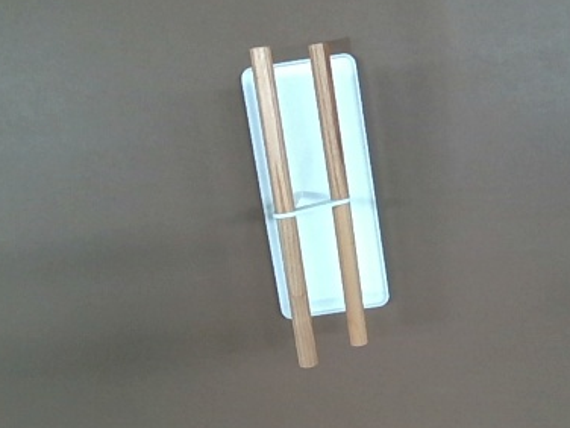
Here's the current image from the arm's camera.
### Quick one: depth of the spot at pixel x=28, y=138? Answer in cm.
About 57.8 centimeters from the camera.

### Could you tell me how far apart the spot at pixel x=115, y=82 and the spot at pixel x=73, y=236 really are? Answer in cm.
~15.2 centimeters

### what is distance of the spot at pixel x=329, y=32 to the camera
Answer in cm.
Close to 53.8 centimeters.

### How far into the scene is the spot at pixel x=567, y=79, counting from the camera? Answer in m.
I'd estimate 0.523 meters.

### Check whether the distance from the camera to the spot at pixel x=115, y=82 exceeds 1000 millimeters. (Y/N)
N.

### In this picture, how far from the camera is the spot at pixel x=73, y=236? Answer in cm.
It's roughly 58.7 centimeters from the lens.

